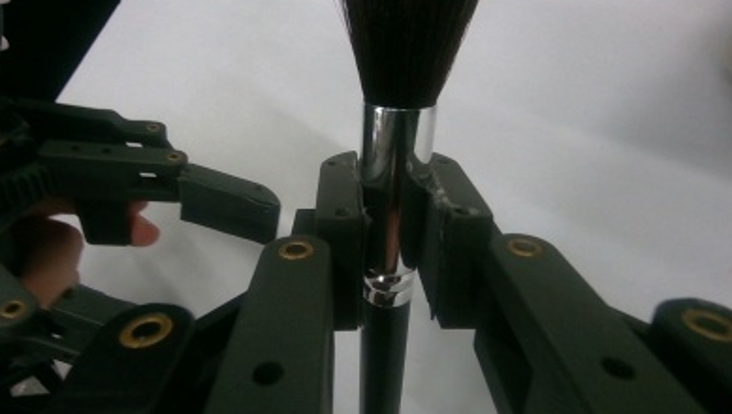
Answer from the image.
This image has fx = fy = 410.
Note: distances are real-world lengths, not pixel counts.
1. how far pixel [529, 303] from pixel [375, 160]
4.4 cm.
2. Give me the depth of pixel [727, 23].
15.0 cm.
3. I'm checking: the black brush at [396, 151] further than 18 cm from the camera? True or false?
False.
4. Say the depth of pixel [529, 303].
6.2 cm.
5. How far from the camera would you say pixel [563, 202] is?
15.7 cm.
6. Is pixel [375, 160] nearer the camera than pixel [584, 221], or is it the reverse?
Pixel [375, 160].
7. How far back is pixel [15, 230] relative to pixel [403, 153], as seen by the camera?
7.2 cm.
